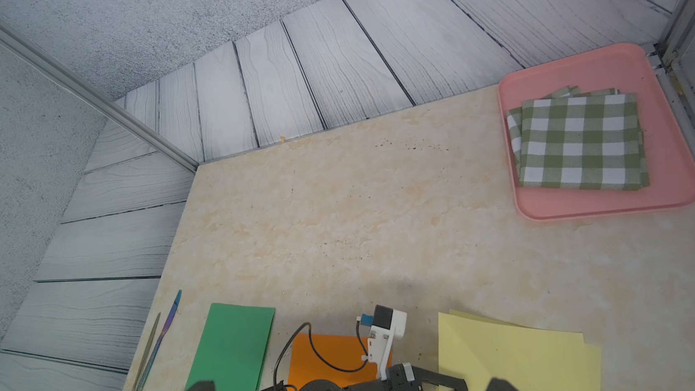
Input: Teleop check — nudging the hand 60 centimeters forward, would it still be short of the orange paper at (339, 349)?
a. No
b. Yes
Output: a. No
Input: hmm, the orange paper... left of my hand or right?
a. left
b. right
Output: a. left
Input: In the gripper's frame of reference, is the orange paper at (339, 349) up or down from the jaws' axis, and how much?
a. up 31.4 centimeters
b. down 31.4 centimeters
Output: b. down 31.4 centimeters
